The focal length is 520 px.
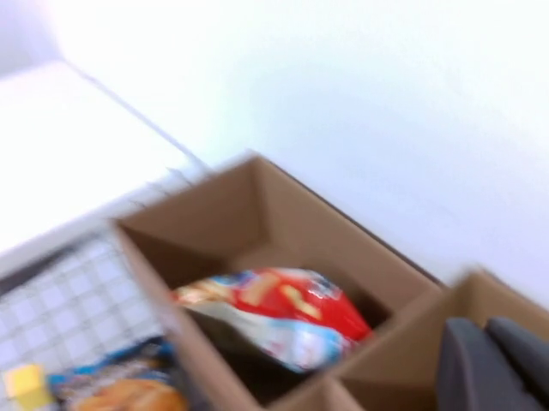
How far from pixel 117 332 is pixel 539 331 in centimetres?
48.1

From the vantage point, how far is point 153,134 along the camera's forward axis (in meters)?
0.960

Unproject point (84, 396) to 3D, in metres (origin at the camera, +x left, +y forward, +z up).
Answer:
(0.200, 0.558, -0.192)

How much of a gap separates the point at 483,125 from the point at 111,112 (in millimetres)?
804

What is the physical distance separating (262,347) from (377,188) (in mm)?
199

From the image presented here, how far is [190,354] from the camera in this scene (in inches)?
19.92

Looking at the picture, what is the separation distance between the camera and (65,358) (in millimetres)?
642

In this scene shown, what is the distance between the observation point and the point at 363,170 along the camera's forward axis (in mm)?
545

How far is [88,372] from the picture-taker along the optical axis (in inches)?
23.91

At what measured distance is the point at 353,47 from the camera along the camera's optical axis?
1.556 ft

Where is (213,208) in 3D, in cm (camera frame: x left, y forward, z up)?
(7.8, 68.1, 0.9)

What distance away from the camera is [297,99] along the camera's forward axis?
58.0cm

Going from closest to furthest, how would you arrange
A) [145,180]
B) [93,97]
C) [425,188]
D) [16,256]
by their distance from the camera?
1. [425,188]
2. [16,256]
3. [145,180]
4. [93,97]

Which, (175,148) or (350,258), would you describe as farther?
(175,148)

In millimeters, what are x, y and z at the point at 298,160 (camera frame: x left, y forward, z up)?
(-32, 637, 68)

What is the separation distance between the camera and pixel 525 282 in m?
0.438

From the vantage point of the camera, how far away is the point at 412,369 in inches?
17.47

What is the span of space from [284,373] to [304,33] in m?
0.352

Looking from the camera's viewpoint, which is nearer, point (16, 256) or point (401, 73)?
point (401, 73)

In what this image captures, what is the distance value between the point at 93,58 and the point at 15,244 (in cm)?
48.4

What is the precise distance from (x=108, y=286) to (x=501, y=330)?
0.679 metres

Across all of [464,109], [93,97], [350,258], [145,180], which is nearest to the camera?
[464,109]

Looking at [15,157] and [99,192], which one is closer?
[99,192]
